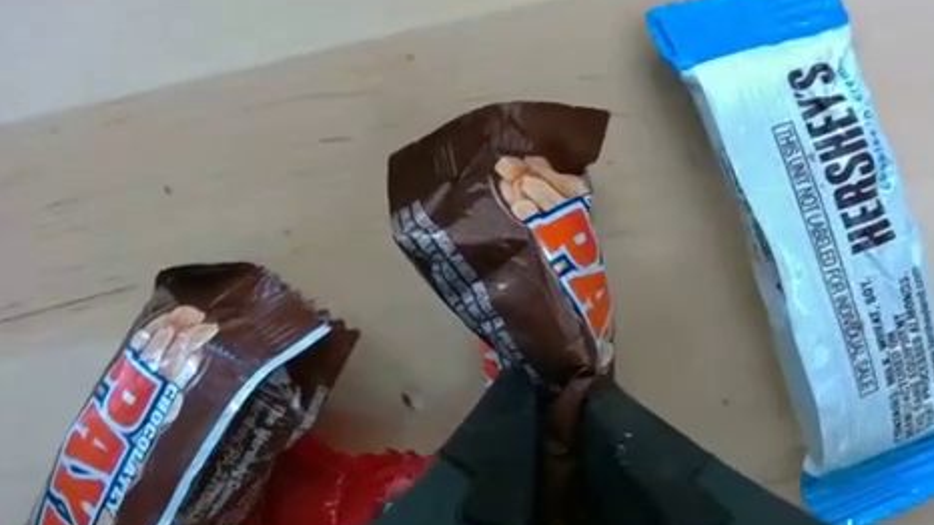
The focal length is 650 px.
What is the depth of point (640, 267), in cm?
11.7
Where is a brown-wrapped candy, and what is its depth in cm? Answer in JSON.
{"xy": [516, 261], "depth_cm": 9.4}
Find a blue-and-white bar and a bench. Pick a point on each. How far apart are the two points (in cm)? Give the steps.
Blue-and-white bar: at (828, 243), depth ≈ 10.2 cm
Bench: at (109, 203), depth ≈ 12.2 cm
Difference across the image ≈ 12.6 cm
Depth difference = 12.2 - 10.2 = 2.0 cm
Distance = sqrt(difference across the image^2 + depth difference^2) = sqrt(12.6^2 + 2.0^2) = 12.8 cm
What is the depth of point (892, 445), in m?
0.107
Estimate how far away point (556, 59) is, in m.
0.115
